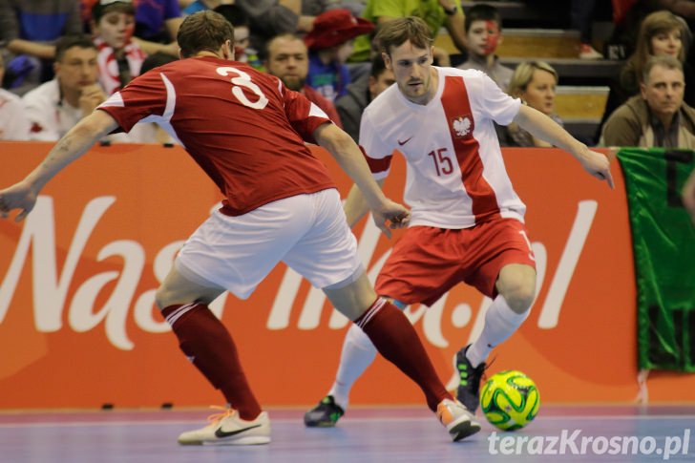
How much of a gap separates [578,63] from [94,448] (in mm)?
14133

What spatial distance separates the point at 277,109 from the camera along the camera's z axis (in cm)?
1277

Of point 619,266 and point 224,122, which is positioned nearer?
point 224,122

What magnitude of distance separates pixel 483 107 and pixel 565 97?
11.5 m

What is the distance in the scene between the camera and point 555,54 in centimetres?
2700

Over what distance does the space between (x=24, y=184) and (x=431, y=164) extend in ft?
11.8

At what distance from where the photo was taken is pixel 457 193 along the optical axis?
1440 cm

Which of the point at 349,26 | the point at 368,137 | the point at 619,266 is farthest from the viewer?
the point at 349,26

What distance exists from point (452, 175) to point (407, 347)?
5.30ft

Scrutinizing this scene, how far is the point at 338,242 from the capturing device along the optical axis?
12.7 meters

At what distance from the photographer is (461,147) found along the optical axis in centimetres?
1431

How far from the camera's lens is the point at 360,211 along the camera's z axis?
1441 cm

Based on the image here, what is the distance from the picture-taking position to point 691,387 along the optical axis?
18062 mm

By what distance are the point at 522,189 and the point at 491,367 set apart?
4.00 ft

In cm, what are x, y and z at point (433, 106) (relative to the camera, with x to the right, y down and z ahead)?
(46, -67, 1421)

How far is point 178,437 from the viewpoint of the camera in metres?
13.6

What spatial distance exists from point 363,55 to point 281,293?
5676 mm

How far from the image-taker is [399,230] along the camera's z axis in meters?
17.4

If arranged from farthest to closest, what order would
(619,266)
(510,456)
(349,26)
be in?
(349,26)
(619,266)
(510,456)

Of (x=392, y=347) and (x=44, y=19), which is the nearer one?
(x=392, y=347)

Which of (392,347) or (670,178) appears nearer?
(392,347)

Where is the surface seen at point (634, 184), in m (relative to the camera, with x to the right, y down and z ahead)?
(1.94, -0.32, 17.95)

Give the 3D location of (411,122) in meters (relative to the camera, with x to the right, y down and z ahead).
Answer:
(0.35, -0.59, 14.28)
